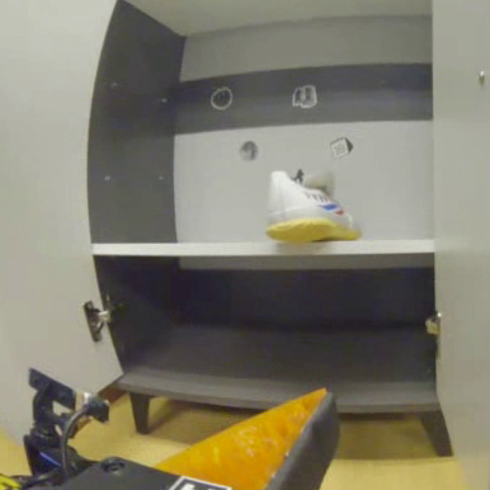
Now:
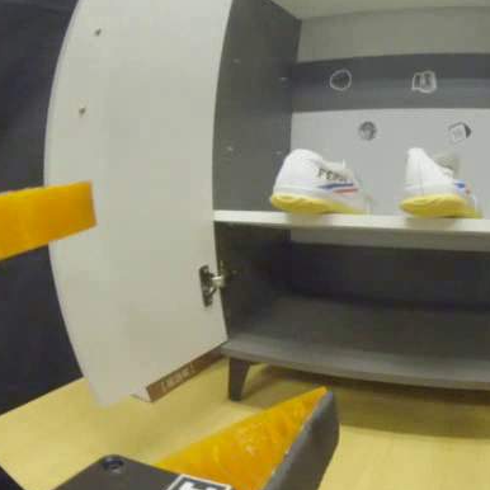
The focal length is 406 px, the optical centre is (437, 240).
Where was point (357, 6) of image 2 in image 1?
[239, 20]
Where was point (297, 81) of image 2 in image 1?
[178, 102]
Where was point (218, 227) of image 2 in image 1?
[99, 261]
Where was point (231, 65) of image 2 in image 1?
[110, 88]
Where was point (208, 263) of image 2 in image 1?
[92, 298]
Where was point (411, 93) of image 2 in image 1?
[293, 109]
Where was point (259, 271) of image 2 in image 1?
[152, 301]
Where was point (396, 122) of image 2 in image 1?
[277, 140]
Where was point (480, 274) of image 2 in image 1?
[369, 292]
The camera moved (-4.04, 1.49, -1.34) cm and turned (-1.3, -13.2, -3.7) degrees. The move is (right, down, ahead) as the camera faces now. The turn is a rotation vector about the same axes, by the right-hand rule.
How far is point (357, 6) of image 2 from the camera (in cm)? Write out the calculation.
Same point in image 1: (239, 20)
Lens distortion: too large to triangulate
Estimated depth ≈ 65.0 cm
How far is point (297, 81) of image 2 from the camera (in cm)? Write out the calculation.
Same point in image 1: (178, 102)
Lens distortion: too large to triangulate
Estimated depth ≈ 72.1 cm
